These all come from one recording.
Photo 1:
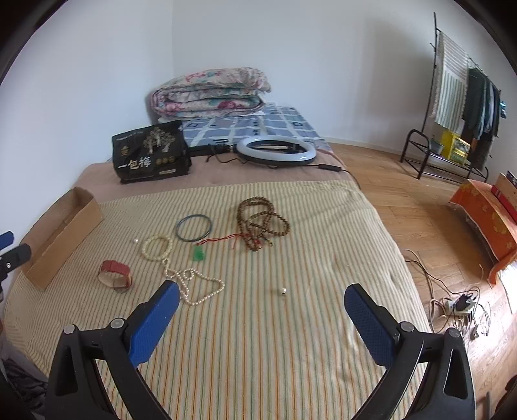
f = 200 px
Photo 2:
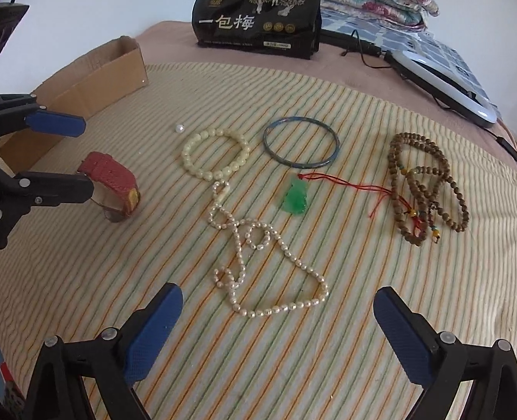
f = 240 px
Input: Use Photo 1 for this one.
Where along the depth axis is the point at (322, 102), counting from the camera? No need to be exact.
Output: 56 in.
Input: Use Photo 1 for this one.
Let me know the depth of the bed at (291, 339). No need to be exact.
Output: 8 in.
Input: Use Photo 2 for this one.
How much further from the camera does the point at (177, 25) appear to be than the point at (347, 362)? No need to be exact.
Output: 15 in.
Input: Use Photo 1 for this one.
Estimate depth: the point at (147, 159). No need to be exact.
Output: 19 in.
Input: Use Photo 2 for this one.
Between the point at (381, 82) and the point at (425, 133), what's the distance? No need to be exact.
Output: 5 in.
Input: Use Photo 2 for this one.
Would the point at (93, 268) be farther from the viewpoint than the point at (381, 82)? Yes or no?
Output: No.
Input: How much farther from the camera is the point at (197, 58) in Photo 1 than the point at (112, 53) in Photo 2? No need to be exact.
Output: 32 in.
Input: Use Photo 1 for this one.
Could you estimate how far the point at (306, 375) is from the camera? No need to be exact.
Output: 7 in.
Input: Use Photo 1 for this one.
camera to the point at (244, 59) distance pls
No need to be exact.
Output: 46 in.
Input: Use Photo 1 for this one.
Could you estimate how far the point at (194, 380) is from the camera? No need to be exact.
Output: 7 in.
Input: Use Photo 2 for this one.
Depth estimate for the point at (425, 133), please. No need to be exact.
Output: 9 in.
